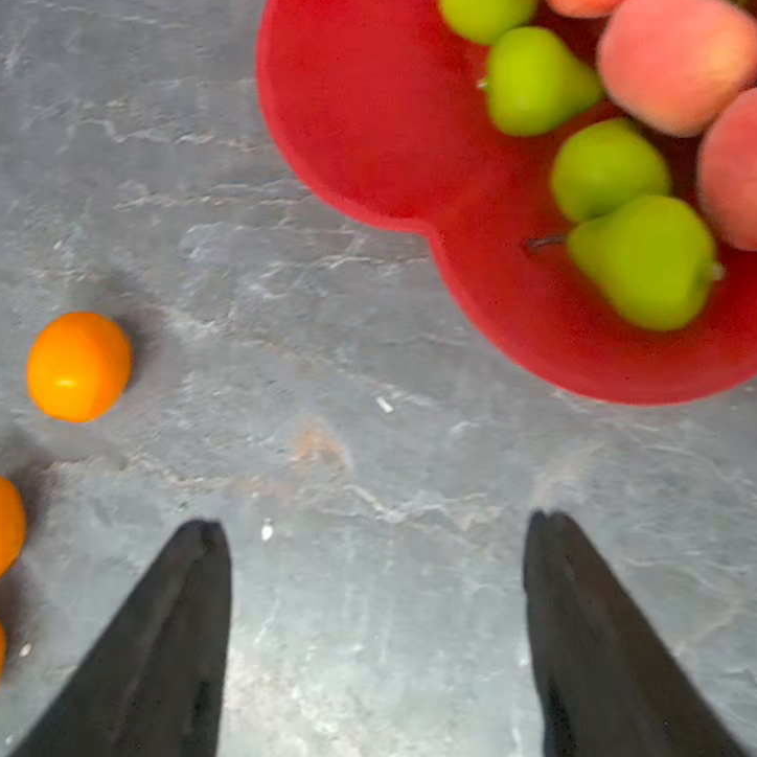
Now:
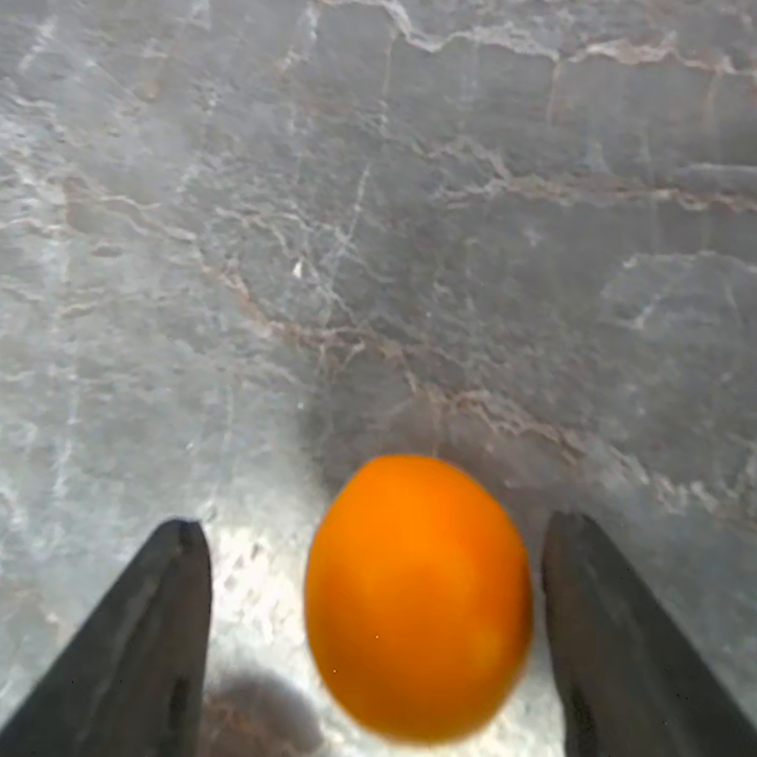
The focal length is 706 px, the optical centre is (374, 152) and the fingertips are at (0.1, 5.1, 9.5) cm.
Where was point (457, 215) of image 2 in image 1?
[125, 214]
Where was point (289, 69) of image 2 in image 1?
[60, 154]
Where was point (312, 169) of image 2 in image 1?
[67, 198]
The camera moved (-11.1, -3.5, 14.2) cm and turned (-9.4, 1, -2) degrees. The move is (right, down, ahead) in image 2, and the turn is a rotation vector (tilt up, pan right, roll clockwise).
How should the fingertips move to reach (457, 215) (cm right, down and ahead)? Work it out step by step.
In image 1: (125, 214)
Lens distortion: small
Without the rotation = (125, 214) rotated by (9.4, -1, 2) degrees = (111, 89)
Disparity in x = 111 - 457 = -346 px
Pixels from centre = 111 - 374 = -263 px
Depth = (focal length * move right - pixels from centre * move ahead) / disparity = (706 * (-11.1) - (-263) * 14.2) / (-346) = (-7836.6 - (-3734.6)) / (-346) = -4102 / (-346) = 11.9 cm
Right of the camera = (x - centre x) * depth / focal length = (457 - 374) * 11.9 / 706 = 1.4 cm
Down from the camera = (y - centre y) * depth / focal length = (215 - 152) * 11.9 / 706 = 1.1 cm
Offset = (right, down, depth) - fingertips = (1.4, 1.1, 11.9) - (0.1, 5.1, 9.5) = (1.3, -4.0, 2.4) cm
Between the fingers? no
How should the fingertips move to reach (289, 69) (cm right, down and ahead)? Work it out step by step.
In image 1: (60, 154)
Lens distortion: small
Without the rotation = (60, 154) rotated by (9.4, -1, 2) degrees = (43, 25)
Disparity in x = 43 - 289 = -246 px
Pixels from centre = 43 - 374 = -331 px
Depth = (focal length * move right - pixels from centre * move ahead) / disparity = (706 * (-11.1) - (-331) * 14.2) / (-246) = (-7836.6 - (-4700.2)) / (-246) = -3136.4 / (-246) = 12.7 cm
Right of the camera = (x - centre x) * depth / focal length = (289 - 374) * 12.7 / 706 = -1.5 cm
Down from the camera = (y - centre y) * depth / focal length = (69 - 152) * 12.7 / 706 = -1.5 cm
Offset = (right, down, depth) - fingertips = (-1.5, -1.5, 12.7) - (0.1, 5.1, 9.5) = (-1.6, -6.6, 3.2) cm
Between the fingers? no
